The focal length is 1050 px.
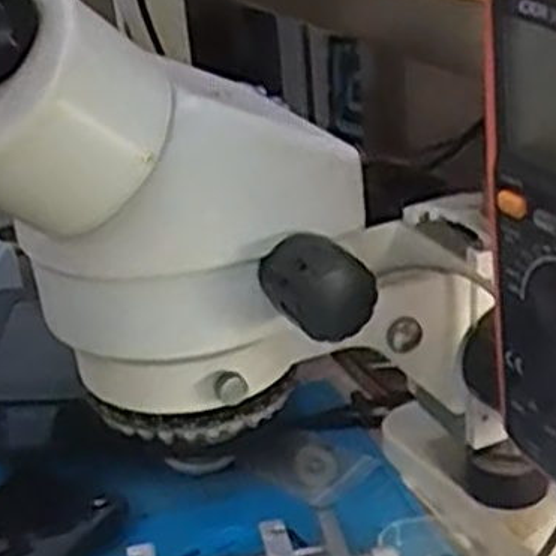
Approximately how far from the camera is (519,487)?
1.736 feet

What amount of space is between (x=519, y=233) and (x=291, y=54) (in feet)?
5.935

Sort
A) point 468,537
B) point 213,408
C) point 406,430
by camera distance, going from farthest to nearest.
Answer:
point 406,430, point 468,537, point 213,408

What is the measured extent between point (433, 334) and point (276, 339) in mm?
84

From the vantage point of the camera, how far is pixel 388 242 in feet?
1.610

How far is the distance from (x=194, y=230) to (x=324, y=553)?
195 mm

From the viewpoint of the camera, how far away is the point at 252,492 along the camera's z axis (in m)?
0.589

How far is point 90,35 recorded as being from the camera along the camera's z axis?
31.8cm

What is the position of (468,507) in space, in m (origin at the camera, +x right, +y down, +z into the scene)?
(0.100, 0.121, 0.543)

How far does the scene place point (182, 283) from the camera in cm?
37.2

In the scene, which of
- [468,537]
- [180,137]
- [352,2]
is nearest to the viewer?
[180,137]

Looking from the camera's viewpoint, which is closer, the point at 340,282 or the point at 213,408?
the point at 340,282

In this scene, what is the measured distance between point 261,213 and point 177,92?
49mm

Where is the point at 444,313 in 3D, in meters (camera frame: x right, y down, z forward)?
(0.071, 0.015, 0.446)

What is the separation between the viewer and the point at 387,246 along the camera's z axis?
0.491m

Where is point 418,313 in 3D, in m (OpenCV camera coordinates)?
(0.059, 0.015, 0.440)

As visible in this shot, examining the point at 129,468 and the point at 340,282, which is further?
the point at 129,468

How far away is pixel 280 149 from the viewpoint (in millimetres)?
354

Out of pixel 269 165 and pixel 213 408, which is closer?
pixel 269 165

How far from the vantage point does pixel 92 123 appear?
339 millimetres

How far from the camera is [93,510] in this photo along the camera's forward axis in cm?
59.1

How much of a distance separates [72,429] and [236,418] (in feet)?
0.685

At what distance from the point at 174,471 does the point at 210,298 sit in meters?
0.255
